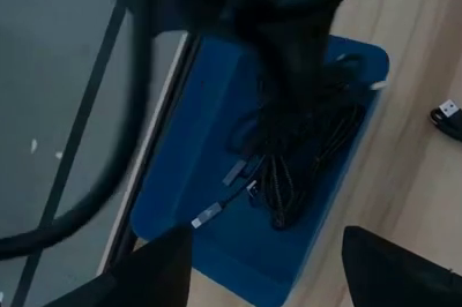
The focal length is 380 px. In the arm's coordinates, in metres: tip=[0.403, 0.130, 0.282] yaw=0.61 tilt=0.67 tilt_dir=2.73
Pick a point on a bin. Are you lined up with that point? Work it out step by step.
Bin: at (214, 178)
Spot straight below the gripper: (363, 255)
Gap right in the picture ≈ -0.161 m
Gap up in the picture ≈ 0.091 m
Picture right, in the arm's axes = (cos(yaw), sin(yaw)) = (cos(0.61), sin(0.61)) = (0.820, 0.573)
Picture up, in the arm's axes = (-sin(yaw), cos(yaw)) = (-0.573, 0.820)
Move = gap right · picture right + gap up · picture up = -0.161 · (0.820, 0.573) + 0.091 · (-0.573, 0.820) = (-0.184, -0.018) m
New position = tip + move = (0.403, 0.130) + (-0.184, -0.018) = (0.219, 0.112) m
Length of the move = √((-0.184)² + (-0.018)²) = 0.185 m
Lined up (within 0.02 m)? 0.185 ≥ 0.02, so no
